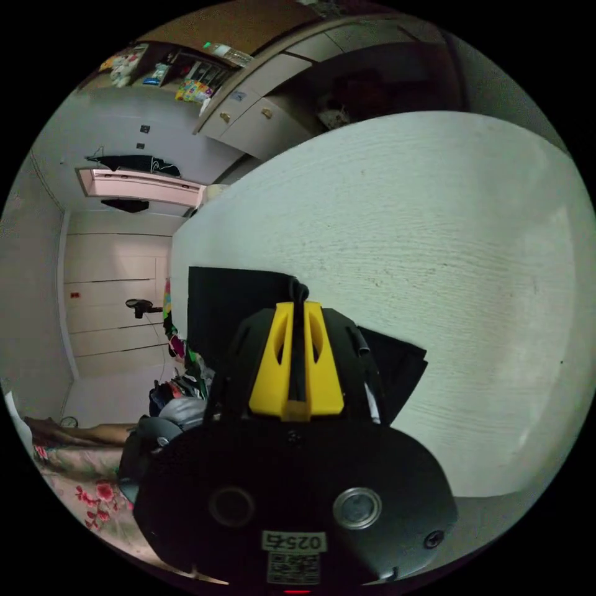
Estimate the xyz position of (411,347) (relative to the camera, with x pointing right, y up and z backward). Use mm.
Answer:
(90, -34, -121)

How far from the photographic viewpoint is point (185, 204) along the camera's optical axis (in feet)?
7.259

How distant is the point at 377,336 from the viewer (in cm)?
14.0

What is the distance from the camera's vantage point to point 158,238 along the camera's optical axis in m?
2.386

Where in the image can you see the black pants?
[230,304]

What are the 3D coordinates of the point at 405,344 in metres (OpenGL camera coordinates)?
(0.086, -0.032, -0.124)

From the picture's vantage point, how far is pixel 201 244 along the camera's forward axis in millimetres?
383

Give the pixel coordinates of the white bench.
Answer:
(435,248)

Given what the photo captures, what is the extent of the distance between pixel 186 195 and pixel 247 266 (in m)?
3.122

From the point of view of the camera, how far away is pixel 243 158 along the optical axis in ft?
4.835

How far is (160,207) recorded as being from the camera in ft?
6.837

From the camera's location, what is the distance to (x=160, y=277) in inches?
101.14

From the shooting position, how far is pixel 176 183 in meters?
1.953
